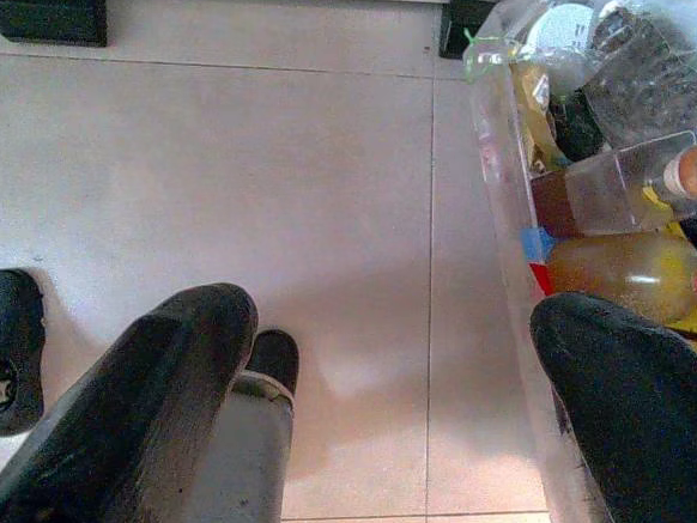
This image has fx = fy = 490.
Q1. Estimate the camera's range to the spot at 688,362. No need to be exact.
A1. I'd say 7 cm.

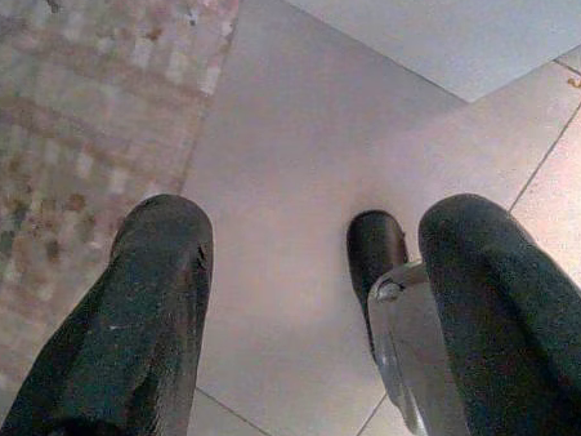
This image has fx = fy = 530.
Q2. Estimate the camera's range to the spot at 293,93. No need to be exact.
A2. I'd say 61 cm.

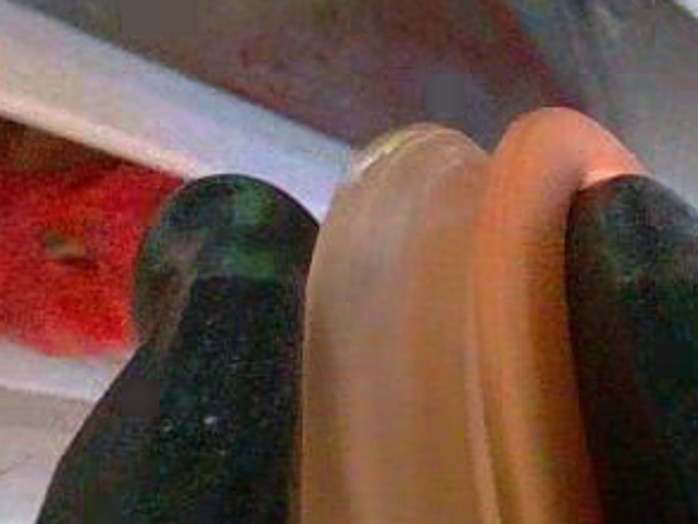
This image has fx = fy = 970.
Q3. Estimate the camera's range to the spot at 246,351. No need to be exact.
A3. I'd say 7 cm.

